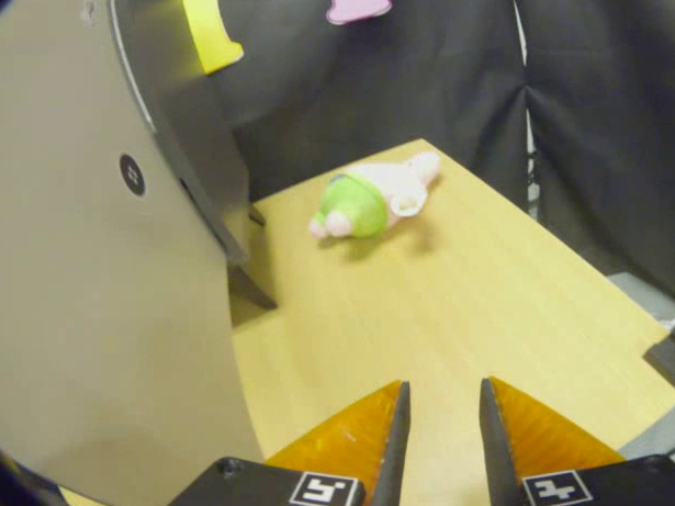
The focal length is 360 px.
Who's closer to the camera, the table located at x=456, y=304 or pixel x=629, y=223? Return JSON.
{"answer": "table located at x=456, y=304"}
Quick one: depth of pixel x=622, y=340? In cm, please. Return JSON.
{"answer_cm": 24.4}
Using depth, how far is pixel x=506, y=415 from the table located at x=456, y=304? In cm, please. Return JSON.
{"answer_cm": 27.4}
